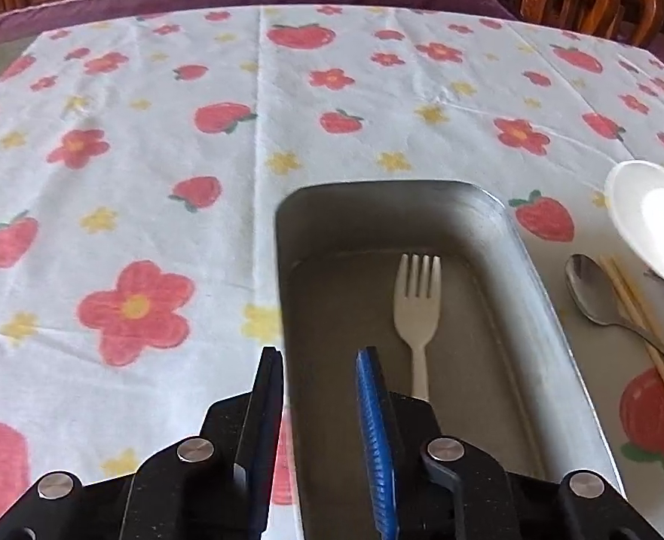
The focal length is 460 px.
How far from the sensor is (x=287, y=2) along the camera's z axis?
0.863 meters

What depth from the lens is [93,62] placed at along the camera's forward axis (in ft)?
1.452

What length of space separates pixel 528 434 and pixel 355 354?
0.325 feet

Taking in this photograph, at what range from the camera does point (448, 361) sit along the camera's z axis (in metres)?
0.233

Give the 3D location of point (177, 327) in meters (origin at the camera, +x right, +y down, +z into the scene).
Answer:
(-0.083, 0.032, 0.239)

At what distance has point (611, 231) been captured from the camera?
308 millimetres

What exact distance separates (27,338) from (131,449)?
0.317ft

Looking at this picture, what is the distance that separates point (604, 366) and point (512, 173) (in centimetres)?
17.2

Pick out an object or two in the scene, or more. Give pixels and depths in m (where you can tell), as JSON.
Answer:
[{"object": "grey metal tray", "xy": [541, 277]}, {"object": "white plastic fork", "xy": [418, 314], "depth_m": 0.242}]

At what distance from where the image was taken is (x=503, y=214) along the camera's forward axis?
233mm

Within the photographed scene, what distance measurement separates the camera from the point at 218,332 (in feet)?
0.785

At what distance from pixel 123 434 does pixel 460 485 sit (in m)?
0.180

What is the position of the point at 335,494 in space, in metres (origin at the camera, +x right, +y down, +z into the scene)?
(0.002, 0.099, 0.187)

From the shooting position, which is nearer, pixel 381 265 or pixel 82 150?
pixel 381 265

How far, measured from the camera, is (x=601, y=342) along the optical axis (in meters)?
0.245

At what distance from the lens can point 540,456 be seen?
0.200m

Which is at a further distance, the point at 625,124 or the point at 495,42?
the point at 495,42

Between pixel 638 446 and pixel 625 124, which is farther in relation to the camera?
pixel 625 124
